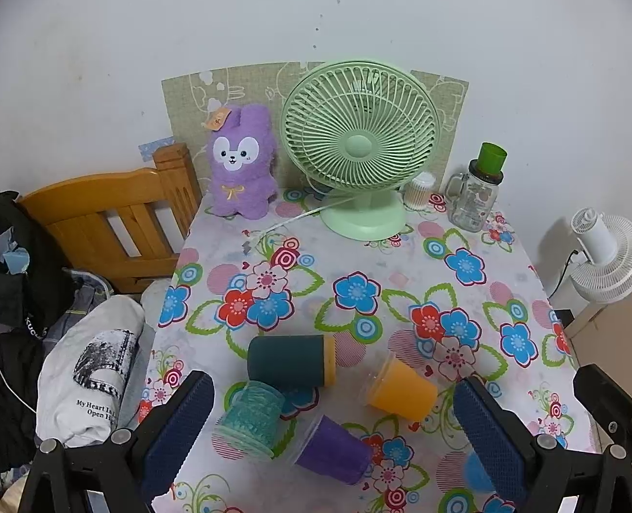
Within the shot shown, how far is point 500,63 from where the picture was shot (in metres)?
0.424

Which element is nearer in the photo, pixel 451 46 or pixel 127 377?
pixel 451 46

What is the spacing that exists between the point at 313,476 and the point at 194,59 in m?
0.691

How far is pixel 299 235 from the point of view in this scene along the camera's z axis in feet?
1.836

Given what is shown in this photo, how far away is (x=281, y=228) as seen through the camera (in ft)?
1.880

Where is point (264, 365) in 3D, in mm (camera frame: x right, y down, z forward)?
(-64, 130, 338)

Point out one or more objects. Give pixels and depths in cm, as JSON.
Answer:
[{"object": "purple plush toy", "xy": [241, 164], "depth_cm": 52.1}, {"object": "wooden chair", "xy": [92, 236], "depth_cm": 67.9}, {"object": "orange cup", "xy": [401, 390], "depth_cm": 30.3}, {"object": "green desk fan", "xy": [360, 145], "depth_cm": 36.6}, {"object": "purple cup", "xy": [336, 451], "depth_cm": 25.8}, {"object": "flowered tablecloth", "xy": [357, 261], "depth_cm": 51.4}]

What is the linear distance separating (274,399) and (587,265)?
895mm

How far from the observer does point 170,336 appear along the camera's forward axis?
41.6 cm

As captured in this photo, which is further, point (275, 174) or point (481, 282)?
point (275, 174)

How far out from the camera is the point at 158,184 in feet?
1.914

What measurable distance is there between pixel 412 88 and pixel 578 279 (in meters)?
0.759

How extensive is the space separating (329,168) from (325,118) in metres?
0.082

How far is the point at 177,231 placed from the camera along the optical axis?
731 millimetres

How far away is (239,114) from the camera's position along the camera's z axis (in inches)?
20.00

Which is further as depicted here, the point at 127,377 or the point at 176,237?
the point at 176,237

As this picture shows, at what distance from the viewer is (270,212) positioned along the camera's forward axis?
60.7cm

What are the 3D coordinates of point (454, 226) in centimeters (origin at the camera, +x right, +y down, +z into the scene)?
(29.1, -6.8, 58.4)
